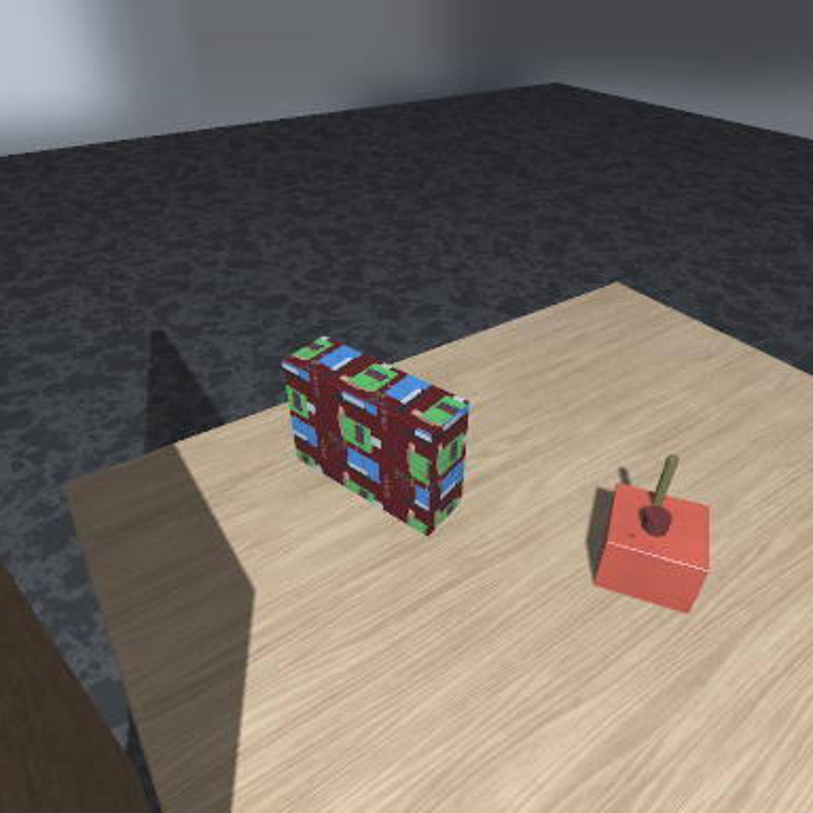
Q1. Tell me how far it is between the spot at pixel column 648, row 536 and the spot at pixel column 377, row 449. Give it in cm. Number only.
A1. 24.9

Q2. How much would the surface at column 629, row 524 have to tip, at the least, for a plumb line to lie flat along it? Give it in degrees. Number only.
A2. 89

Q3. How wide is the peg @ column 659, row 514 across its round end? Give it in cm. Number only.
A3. 2.1

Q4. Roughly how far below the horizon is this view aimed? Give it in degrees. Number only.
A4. 38

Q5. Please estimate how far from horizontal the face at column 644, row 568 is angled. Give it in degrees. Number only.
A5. 90

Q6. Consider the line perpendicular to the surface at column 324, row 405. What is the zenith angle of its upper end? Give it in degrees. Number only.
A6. 90

